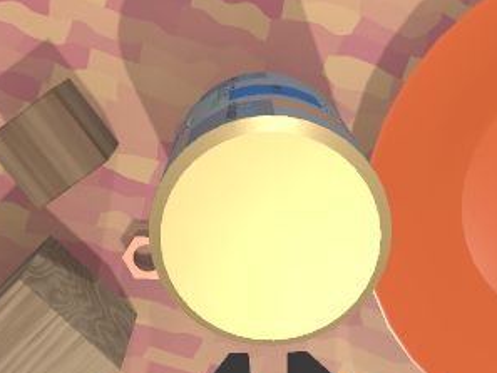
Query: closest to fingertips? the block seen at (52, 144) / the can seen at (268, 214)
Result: The can
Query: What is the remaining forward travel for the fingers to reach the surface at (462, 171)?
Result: Roughly 17.8 cm
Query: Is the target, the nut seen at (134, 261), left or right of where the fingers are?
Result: Left
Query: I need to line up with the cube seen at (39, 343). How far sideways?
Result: 7.9 cm left
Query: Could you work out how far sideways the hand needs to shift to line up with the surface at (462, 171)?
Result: 9.4 cm right
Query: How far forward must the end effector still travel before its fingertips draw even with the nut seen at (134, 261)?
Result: Roughly 17.9 cm
